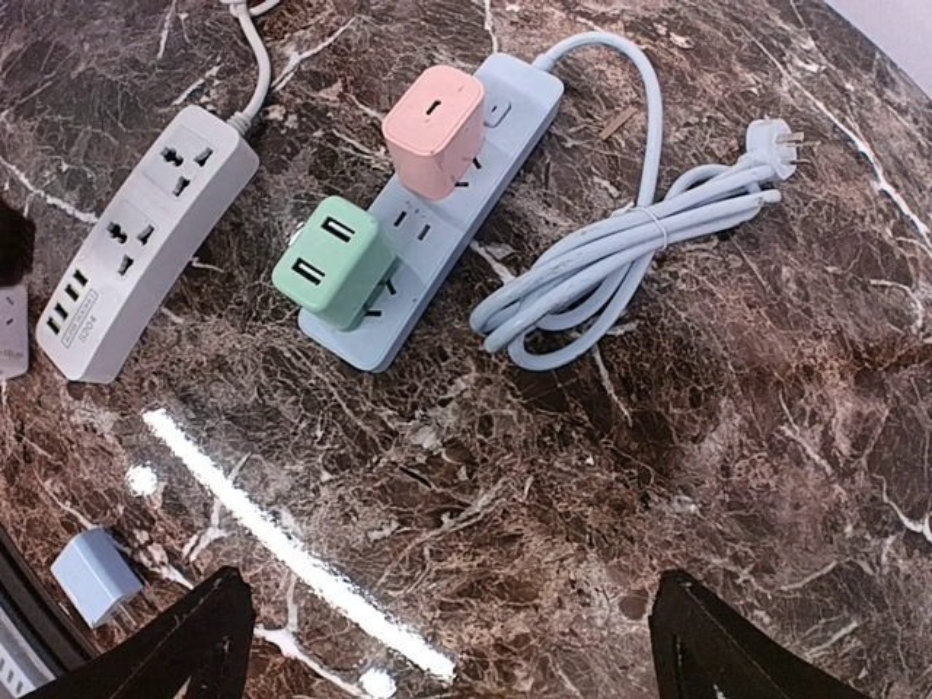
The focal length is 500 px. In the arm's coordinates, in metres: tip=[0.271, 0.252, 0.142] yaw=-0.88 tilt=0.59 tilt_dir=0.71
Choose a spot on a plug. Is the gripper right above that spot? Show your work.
Plug: pixel (431, 131)
Where the gripper would land: (459, 504)
Error right in the image ≈ -0.009 m
Error up in the image ≈ 0.145 m
Image right, in the arm's axes = (cos(yaw), sin(yaw)) = (cos(-0.88), sin(-0.88)) = (0.637, -0.771)
Image up, in the arm's axes = (-sin(yaw), cos(yaw)) = (0.771, 0.637)
Move = error right · image right + error up · image up = -0.009 · (0.637, -0.771) + 0.145 · (0.771, 0.637) = (0.106, 0.099) m
Target = tip + move = (0.271, 0.252) + (0.106, 0.099) = (0.377, 0.351) m
Length of the move = √(0.106² + 0.099²) = 0.145 m
Lined up (within 0.02 m)? 0.145 ≥ 0.02, so no
